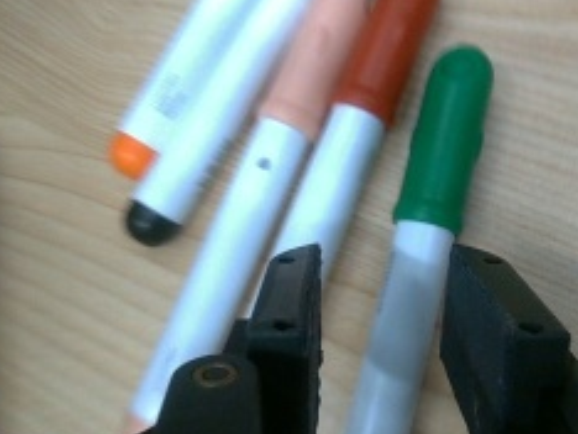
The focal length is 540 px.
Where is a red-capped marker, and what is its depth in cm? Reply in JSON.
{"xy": [389, 48], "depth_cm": 13.3}
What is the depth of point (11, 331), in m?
0.158
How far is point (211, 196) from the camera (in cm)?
15.3
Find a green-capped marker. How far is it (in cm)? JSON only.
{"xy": [438, 146], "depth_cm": 12.7}
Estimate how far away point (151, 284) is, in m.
0.152
